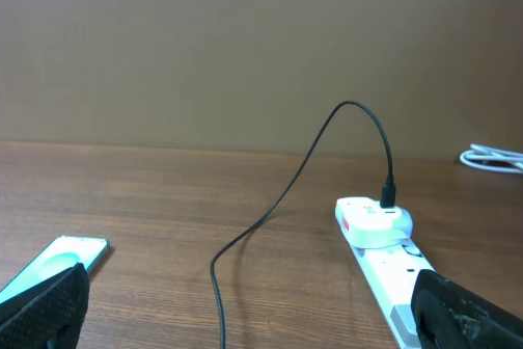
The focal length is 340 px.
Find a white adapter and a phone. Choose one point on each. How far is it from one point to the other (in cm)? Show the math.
White adapter: pixel (377, 227), depth: about 34.6 cm
Phone: pixel (71, 249), depth: about 37.4 cm
Offset across the image: about 33.3 cm
Depth offset = 37.4 - 34.6 = 2.8 cm
Distance = sqrt(offset across the image^2 + depth offset^2) = sqrt(33.3^2 + 2.8^2) = 33.4 cm
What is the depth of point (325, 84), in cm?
58.8
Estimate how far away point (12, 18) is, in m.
0.59
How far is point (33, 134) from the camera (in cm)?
68.8
